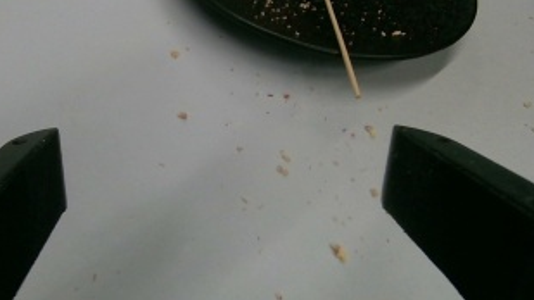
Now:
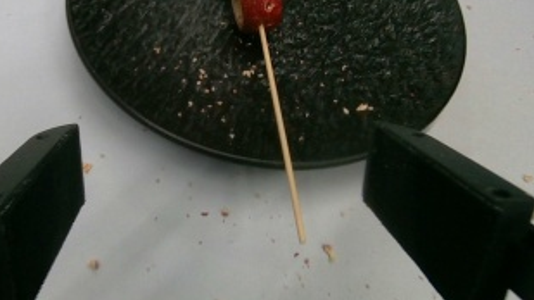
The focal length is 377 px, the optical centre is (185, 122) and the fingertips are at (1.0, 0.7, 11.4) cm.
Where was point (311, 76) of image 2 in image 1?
[354, 14]
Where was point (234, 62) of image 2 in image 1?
out of view
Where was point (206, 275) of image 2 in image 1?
[273, 134]
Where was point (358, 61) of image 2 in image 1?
[391, 9]
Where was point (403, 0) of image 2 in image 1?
out of view
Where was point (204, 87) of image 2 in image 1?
[272, 7]
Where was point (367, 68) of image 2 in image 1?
[398, 13]
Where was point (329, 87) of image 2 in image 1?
[368, 21]
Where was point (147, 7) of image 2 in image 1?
out of view
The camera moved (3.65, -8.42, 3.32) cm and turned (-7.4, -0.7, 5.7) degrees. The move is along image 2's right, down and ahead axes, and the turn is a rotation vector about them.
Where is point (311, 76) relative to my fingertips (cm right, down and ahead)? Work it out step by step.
Match in image 1: (354, 14)
Lens distortion: small
With the camera's turn undone = (354, 14) rotated by (7.4, 0.7, -5.7) degrees = (354, -60)
Disparity in y = -60 - 76 = -136 px
Pixels from centre = -60 - 122 = -182 px
Depth = (focal length * move down - pixels from centre * move ahead) / disparity = (377 * (-8.42) - (-182) * 3.32) / (-136) = (-3174.34 - (-604.24)) / (-136) = -2570.1 / (-136) = 18.9 cm
Right of the camera = (x - centre x) * depth / focal length = (311 - 185) * 18.9 / 377 = 6.3 cm
Down from the camera = (y - centre y) * depth / focal length = (76 - 122) * 18.9 / 377 = -2.3 cm
Offset = (right, down, depth) - fingertips = (6.3, -2.3, 18.9) - (1.0, 0.7, 11.4) = (5.3, -3.0, 7.5) cm
Between the fingers? no
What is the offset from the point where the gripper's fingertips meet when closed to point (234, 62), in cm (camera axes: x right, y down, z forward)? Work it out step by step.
Match in image 1: out of view, so can't triangulate
Depth by eye ≈ 19.0 cm
Right of the camera = (x - centre x) * depth / focal length = (234 - 185) * 19.0 / 377 = 2.5 cm
Down from the camera = (y - centre y) * depth / focal length = (62 - 122) * 19.0 / 377 = -3.0 cm
Offset = (right, down, depth) - fingertips = (2.5, -3.0, 19.0) - (1.0, 0.7, 11.4) = (1.5, -3.7, 7.6) cm
Between the fingers? no
